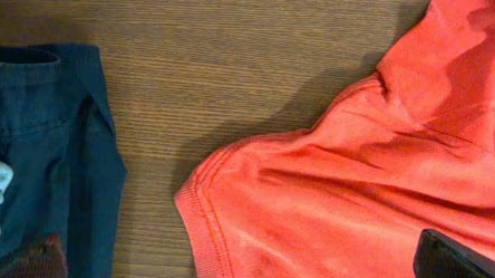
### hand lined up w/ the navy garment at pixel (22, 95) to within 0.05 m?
No

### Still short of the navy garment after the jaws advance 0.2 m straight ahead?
No

